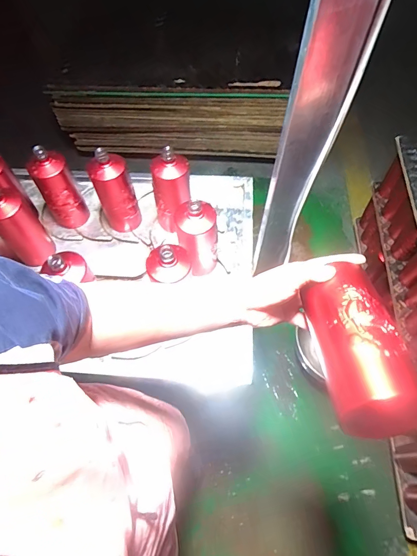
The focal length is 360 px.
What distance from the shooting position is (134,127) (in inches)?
66.81

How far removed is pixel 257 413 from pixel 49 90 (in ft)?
5.326

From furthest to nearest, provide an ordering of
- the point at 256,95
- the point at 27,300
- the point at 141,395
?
the point at 256,95
the point at 141,395
the point at 27,300

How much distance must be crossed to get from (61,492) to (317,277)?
0.315 metres

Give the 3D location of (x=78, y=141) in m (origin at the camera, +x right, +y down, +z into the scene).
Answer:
(-0.630, -0.662, 1.750)

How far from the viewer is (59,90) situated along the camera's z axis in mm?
1590

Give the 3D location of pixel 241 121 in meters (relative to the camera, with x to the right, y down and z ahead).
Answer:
(0.150, -0.712, 1.642)

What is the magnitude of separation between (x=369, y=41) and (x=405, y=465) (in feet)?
4.010

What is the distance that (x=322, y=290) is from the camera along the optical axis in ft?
1.398

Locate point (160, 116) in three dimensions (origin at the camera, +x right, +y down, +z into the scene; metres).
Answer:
(-0.216, -0.733, 1.642)

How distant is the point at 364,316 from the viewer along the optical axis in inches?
14.17

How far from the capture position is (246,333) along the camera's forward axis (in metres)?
0.742

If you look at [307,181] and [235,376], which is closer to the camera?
[307,181]

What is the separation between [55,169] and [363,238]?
1.289 meters

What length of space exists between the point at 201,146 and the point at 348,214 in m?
0.794

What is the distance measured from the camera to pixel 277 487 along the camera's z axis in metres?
1.224

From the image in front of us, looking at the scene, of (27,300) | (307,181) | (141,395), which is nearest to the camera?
(27,300)

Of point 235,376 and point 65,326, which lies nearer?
point 65,326

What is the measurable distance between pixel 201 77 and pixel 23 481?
1883 mm

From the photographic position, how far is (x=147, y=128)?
1698 mm

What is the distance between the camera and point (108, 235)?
2.904 ft

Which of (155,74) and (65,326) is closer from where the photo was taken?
(65,326)

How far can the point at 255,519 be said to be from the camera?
1190 mm
